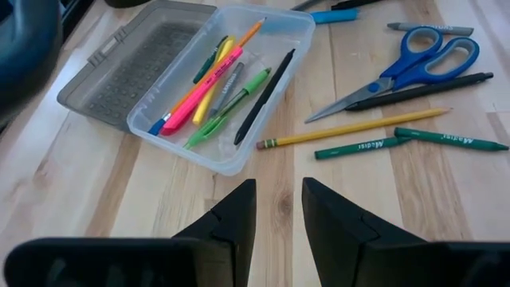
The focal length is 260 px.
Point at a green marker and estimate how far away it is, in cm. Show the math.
Position in the image: (392, 142)
Opposite edges: (314, 156), (409, 138)
Apparent size = √((409 - 314)² + (156 - 138)²) = 97 px
Physical size ≈ 8.9 cm
Depth = focal length · physical size / apparent size = 260 · 8.9 / 97 = 23.9 cm
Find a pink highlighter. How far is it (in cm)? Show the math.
Position in the image: (174, 123)
Opposite edges: (163, 134), (242, 50)
Apparent size = √((242 - 163)² + (134 - 50)²) = 115 px
Physical size ≈ 13.8 cm
Depth = focal length · physical size / apparent size = 260 · 13.8 / 115 = 31.2 cm
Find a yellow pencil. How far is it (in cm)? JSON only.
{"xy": [273, 143], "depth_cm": 26.1}
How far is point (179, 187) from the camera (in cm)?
26.1
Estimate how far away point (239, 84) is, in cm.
31.4
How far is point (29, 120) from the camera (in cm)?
36.2
